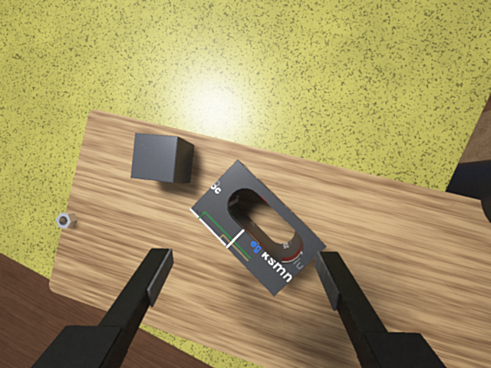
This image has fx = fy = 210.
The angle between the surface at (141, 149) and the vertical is 90°.
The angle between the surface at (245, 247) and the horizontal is 0°.
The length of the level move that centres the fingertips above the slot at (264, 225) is 16 millimetres.
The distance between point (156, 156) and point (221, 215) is 95 millimetres.
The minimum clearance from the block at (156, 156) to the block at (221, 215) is 35 millimetres.
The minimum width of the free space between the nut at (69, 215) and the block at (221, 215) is 184 millimetres.
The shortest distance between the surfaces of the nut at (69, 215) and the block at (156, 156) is 123 millimetres.
